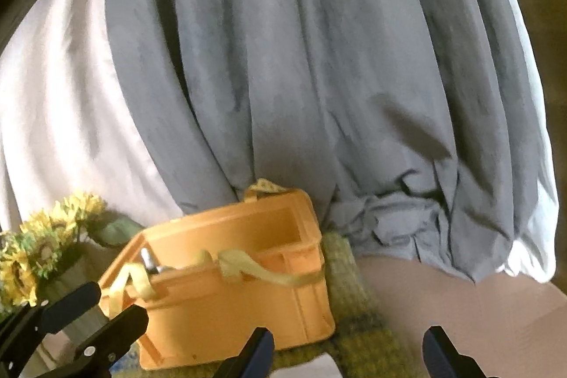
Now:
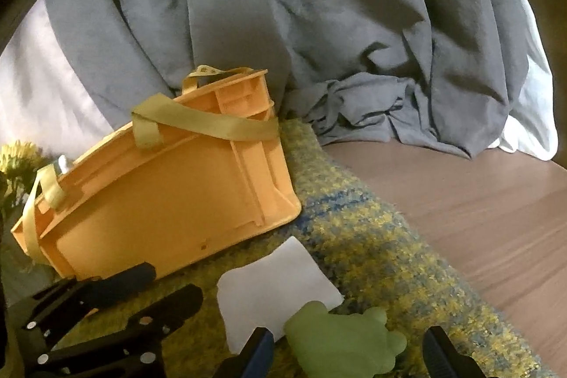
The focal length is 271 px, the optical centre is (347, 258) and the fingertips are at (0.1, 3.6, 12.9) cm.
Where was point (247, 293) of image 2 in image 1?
out of view
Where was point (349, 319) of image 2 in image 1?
out of view
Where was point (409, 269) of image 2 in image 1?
out of view
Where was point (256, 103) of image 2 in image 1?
[310, 258]
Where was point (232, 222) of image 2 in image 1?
[283, 332]
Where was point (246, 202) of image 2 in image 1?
[297, 323]
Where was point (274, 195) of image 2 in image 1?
[317, 318]
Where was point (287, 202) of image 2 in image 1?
[325, 324]
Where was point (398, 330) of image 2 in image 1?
out of view
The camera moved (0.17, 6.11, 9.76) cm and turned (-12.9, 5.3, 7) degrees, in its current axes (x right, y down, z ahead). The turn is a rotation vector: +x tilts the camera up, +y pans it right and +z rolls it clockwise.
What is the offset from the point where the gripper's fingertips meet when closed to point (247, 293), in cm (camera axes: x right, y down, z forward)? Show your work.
Same point in image 1: out of view, so can't triangulate
Depth by eye: about 18.4 cm
Right of the camera: about -7.2 cm
Down from the camera: about 2.5 cm
Offset = (right, down, depth) - fingertips = (-7.2, 2.5, 18.4) - (0.1, 3.6, 12.9) = (-7.3, -1.1, 5.5) cm
Between the fingers? no
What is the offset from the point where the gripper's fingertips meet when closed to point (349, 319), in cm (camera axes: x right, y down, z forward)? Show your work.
Same point in image 1: out of view, so can't triangulate
Depth by eye: about 12.7 cm
Right of the camera = (x - centre x) * depth / focal length = (349 - 347) * 12.7 / 271 = 0.1 cm
Down from the camera = (y - centre y) * depth / focal length = (319 - 258) * 12.7 / 271 = 2.9 cm
Offset = (right, down, depth) - fingertips = (0.1, 2.9, 12.7) - (0.1, 3.6, 12.9) = (0.0, -0.7, -0.2) cm
Between the fingers? yes
